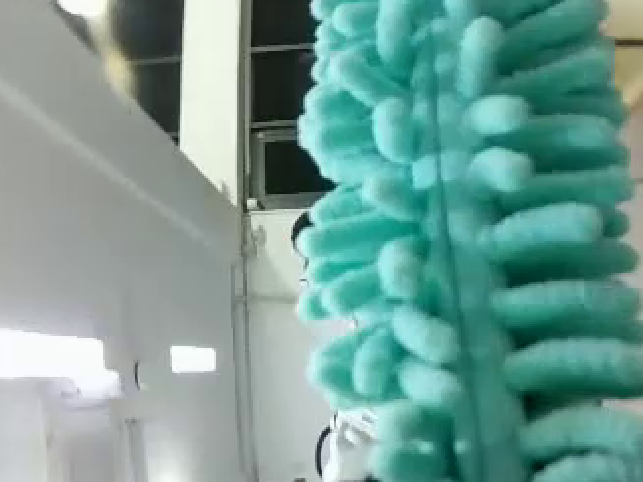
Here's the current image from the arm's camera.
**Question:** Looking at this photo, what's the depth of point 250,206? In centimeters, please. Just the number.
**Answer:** 613.5

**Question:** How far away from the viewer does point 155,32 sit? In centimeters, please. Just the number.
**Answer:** 573.9

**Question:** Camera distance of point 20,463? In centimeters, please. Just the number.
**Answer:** 259.0

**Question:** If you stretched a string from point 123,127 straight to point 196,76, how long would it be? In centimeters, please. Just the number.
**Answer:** 201.4

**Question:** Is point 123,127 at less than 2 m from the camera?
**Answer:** no

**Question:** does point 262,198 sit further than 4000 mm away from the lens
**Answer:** yes

